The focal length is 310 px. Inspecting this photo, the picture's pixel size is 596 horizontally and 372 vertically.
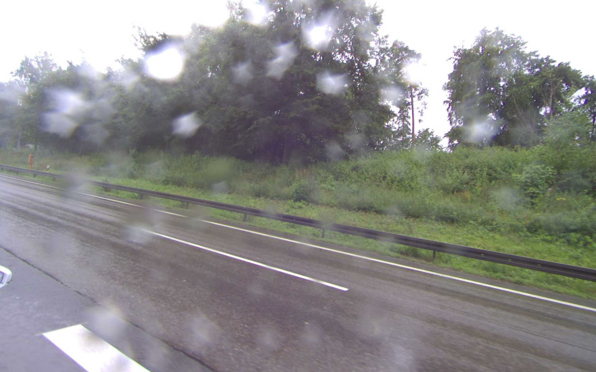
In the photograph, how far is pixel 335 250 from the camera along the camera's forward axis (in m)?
9.59

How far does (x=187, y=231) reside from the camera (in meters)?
9.34

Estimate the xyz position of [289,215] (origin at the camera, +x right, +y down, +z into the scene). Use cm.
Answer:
(-41, 85, 1263)

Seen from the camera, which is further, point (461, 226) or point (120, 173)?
point (120, 173)

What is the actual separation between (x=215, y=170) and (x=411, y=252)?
16.7 meters

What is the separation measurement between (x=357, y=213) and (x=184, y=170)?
16381 mm

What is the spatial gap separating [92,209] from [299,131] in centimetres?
1248

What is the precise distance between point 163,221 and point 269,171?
1203 cm

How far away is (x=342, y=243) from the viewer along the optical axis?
11.0 metres

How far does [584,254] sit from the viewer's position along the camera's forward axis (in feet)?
31.4

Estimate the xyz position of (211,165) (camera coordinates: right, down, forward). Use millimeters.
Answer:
(-6991, -2213, 24495)

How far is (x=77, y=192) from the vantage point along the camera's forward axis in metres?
18.4

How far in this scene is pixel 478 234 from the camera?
11.1 metres

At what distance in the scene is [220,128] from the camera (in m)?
29.0

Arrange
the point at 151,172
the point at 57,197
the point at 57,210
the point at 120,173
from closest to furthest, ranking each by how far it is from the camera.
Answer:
the point at 57,210 → the point at 57,197 → the point at 151,172 → the point at 120,173

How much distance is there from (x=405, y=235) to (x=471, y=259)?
2.49m

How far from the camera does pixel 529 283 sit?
826 centimetres

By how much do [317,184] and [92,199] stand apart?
1180cm

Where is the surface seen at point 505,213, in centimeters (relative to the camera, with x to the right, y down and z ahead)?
(804, 70, 1196)

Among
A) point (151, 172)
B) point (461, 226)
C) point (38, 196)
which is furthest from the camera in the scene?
point (151, 172)

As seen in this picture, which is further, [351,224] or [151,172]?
[151,172]

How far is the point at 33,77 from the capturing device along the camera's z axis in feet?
133
